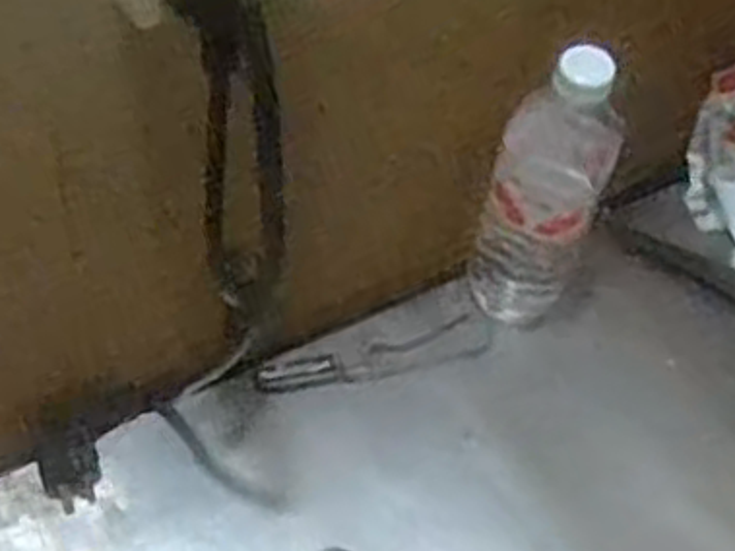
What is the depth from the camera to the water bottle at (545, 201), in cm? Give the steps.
Opposite edges: (599, 45), (495, 322)
Physical size across the line of sight: about 18.7 cm
Apparent size = sqrt((599 - 495)^2 + (322 - 45)^2) = 296 px
Focal length: about 1190 px
Depth = focal length * physical size / apparent size = 1190 * 18.7 / 296 = 75.2 cm
